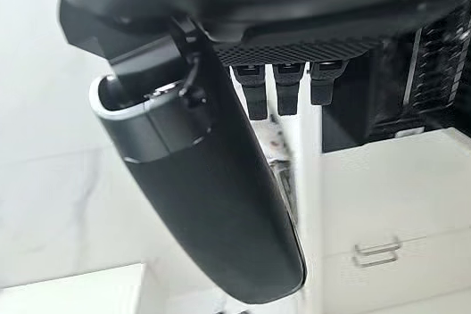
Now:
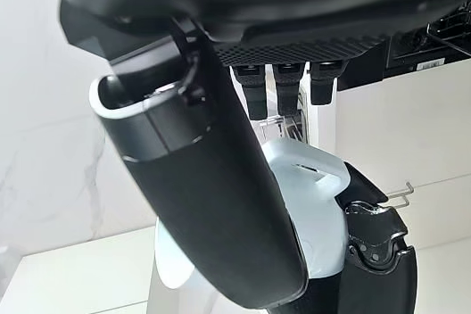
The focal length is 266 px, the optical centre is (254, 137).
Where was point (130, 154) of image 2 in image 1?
on the gripper
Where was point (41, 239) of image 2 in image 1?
[24, 271]
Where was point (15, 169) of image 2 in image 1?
[5, 201]
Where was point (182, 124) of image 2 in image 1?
on the gripper
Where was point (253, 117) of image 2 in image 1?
on the gripper
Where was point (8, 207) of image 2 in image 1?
out of view
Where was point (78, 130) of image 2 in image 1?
[71, 166]
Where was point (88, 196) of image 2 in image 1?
[75, 231]
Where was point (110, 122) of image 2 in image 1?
on the gripper
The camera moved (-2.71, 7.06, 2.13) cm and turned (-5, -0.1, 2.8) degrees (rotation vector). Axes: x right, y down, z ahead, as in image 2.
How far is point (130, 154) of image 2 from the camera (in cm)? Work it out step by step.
Same point in image 1: it moves with the camera, so can't triangulate
Estimated depth ≈ 6.1 cm
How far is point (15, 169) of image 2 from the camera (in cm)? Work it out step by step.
Same point in image 1: (5, 201)
Lens distortion: small
Without the rotation = (5, 201) rotated by (5, 0.1, -2.8) degrees = (13, 189)
Parallax in y = 189 − 169 = 20 px
Pixels from centre = 189 − 137 = 52 px
Depth = (focal length × move down − pixels from centre × move ahead) ÷ parallax = (266 × 7.06 − 52 × 2.13) ÷ 20 = (1877.96 − 110.76) ÷ 20 = 1767.2 ÷ 20 = 88.4 cm
